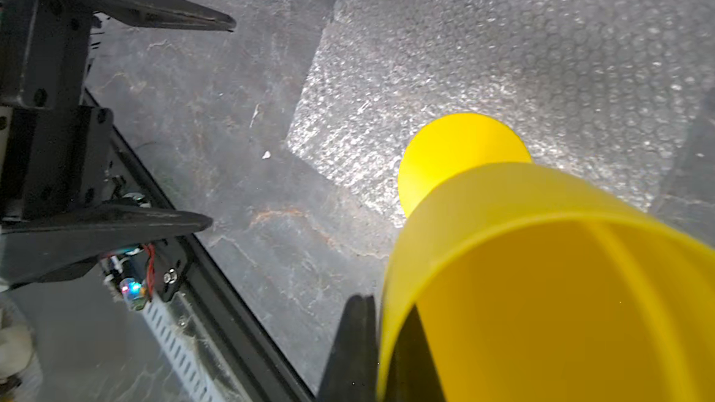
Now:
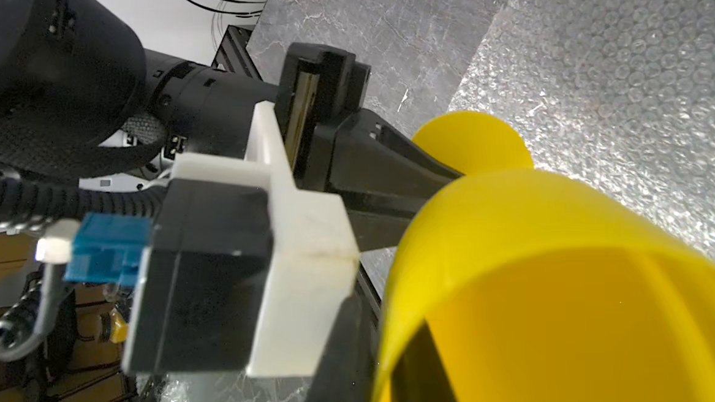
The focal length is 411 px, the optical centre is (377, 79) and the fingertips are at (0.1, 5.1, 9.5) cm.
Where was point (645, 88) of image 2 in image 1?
[437, 78]
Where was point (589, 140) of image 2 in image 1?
[404, 125]
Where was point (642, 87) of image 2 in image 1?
[435, 77]
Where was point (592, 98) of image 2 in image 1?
[403, 91]
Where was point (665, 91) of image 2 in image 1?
[450, 78]
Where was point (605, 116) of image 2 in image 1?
[413, 105]
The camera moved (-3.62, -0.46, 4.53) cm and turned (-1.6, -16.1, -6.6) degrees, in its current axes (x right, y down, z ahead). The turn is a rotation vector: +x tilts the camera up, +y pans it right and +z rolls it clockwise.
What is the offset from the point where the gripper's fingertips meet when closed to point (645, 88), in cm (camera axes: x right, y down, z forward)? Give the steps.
Match in image 1: (437, 78)
Lens distortion: small
Corrected for the turn = (437, 78) rotated by (1.6, 16.1, 6.6) degrees = (564, 80)
Shift in x = 564 - 645 = -81 px
Pixels from centre = 564 - 377 = 187 px
Depth = (focal length * move right - pixels from centre * move ahead) / shift = (411 * (-3.62) - 187 * 4.53) / (-81) = (-1487.82 - 847.11) / (-81) = -2334.93 / (-81) = 28.8 cm
Right of the camera = (x - centre x) * depth / focal length = (645 - 377) * 28.8 / 411 = 18.8 cm
Down from the camera = (y - centre y) * depth / focal length = (88 - 79) * 28.8 / 411 = 0.6 cm
Offset = (right, down, depth) - fingertips = (18.8, 0.6, 28.8) - (0.1, 5.1, 9.5) = (18.7, -4.5, 19.3) cm
If I closed now, would that point be between the fingertips? no
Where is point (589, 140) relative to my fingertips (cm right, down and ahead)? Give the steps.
Match in image 1: (404, 125)
Lens distortion: small
Corrected for the turn = (404, 125) rotated by (1.6, 16.1, 6.6) degrees = (520, 126)
Shift in x = 520 - 589 = -69 px
Pixels from centre = 520 - 377 = 143 px
Depth = (focal length * move right - pixels from centre * move ahead) / shift = (411 * (-3.62) - 143 * 4.53) / (-69) = (-1487.82 - 647.79) / (-69) = -2135.61 / (-69) = 31.0 cm
Right of the camera: about 16.0 cm
Down from the camera: about 4.3 cm
Offset = (right, down, depth) - fingertips = (16.0, 4.3, 31.0) - (0.1, 5.1, 9.5) = (15.9, -0.8, 21.5) cm
If I closed now, would that point be between the fingertips? no
